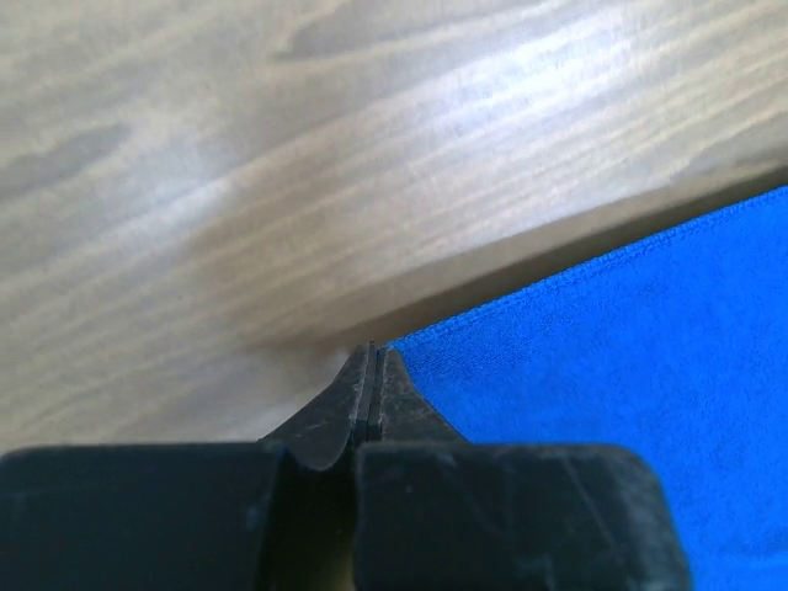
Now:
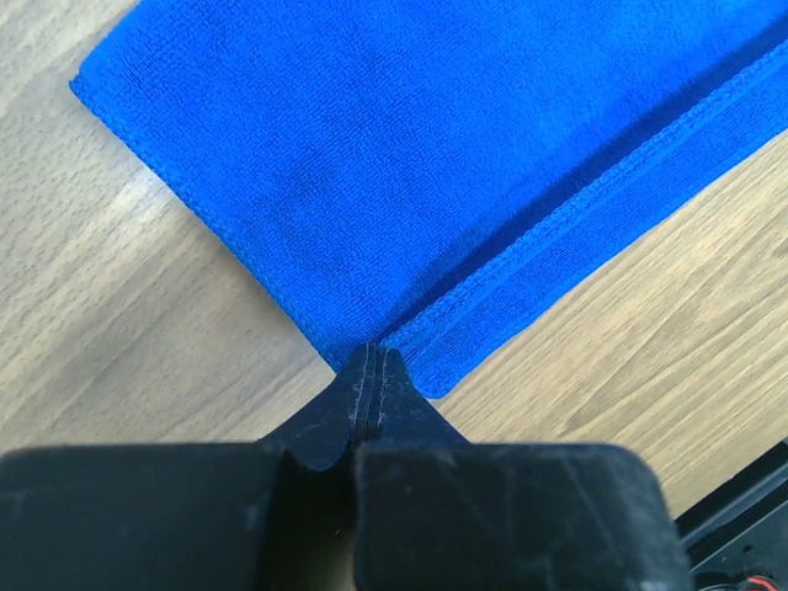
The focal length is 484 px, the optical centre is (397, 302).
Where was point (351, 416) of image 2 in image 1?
on the gripper
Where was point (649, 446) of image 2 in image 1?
out of view
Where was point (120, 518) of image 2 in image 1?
on the gripper
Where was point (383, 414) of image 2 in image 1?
on the gripper
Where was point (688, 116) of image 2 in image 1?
out of view
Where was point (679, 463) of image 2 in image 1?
out of view
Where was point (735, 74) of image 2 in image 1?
out of view
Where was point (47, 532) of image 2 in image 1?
on the gripper
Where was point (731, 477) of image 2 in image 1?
out of view
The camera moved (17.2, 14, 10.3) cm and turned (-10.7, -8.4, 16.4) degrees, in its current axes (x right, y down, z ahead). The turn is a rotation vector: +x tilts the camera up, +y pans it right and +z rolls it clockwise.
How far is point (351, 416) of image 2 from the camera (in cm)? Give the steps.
In image 1: it moves with the camera, so can't triangulate
Estimated depth ≈ 9.0 cm
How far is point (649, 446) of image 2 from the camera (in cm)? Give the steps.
In image 1: out of view, so can't triangulate
Estimated depth ≈ 23.6 cm
